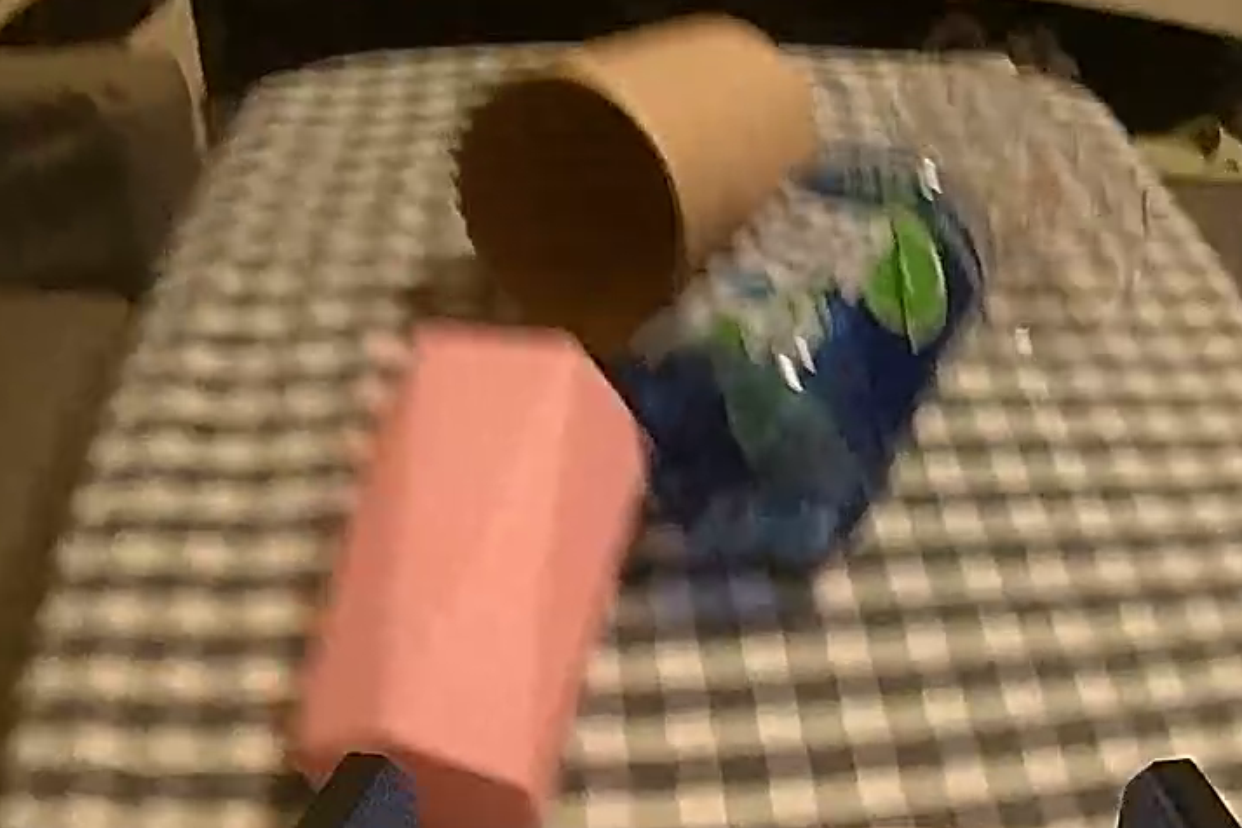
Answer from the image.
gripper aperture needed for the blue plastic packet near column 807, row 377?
~2.4 inches

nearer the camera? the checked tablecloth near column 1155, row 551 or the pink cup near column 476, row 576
the pink cup

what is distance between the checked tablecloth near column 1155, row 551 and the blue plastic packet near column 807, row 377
~5.0 inches

